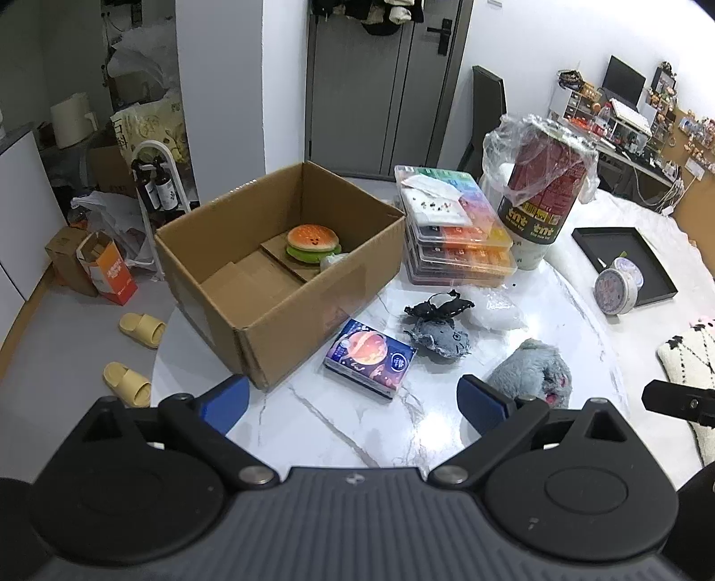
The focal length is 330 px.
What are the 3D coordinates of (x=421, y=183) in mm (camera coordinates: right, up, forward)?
(93, 159, 431)

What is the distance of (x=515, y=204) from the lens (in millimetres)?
355

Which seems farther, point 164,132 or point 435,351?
point 164,132

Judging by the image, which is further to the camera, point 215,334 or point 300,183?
point 300,183

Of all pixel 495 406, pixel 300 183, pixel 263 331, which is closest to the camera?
pixel 495 406

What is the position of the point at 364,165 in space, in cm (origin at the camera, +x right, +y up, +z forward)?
(6.6, 79.8, 187.4)

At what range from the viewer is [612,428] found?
66 mm

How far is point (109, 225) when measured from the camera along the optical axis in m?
1.05

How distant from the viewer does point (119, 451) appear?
0.05 metres

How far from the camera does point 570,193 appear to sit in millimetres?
339

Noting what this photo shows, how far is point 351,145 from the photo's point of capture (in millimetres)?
1780

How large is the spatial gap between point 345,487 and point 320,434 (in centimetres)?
23.1

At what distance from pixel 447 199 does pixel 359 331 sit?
221 millimetres

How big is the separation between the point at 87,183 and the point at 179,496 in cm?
187.8

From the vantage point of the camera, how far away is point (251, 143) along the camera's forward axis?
0.86m

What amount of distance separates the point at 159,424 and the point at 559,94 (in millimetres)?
2097

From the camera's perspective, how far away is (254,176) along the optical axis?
3.113ft

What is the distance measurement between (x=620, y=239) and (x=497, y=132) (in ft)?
3.47

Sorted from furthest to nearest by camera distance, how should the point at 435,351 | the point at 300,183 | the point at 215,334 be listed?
the point at 300,183 > the point at 435,351 > the point at 215,334

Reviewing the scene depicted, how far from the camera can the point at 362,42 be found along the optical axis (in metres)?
1.30

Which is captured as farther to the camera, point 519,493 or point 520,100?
point 520,100

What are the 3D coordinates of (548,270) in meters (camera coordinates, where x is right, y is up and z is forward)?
(0.302, 0.044, 0.450)

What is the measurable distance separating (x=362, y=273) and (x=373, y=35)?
61.80 inches
